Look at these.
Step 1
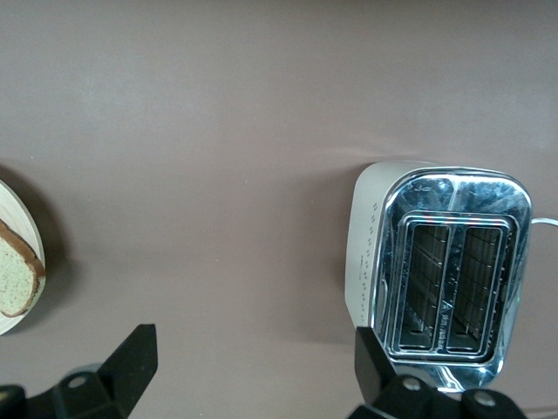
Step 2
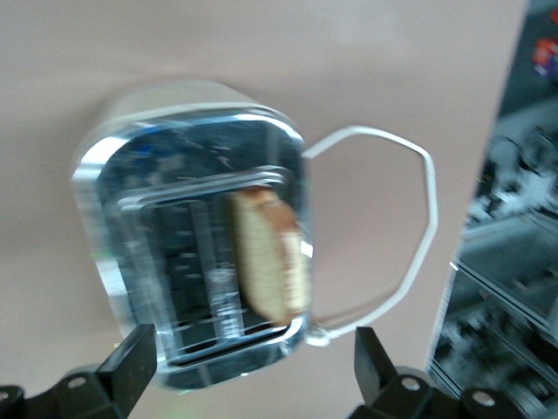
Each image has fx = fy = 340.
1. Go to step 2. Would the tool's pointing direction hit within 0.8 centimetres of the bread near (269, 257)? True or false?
False
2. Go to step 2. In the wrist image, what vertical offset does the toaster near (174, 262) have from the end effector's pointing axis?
1.2 centimetres up
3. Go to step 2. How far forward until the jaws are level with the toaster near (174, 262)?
8.6 centimetres
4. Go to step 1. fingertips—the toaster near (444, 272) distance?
25.9 centimetres
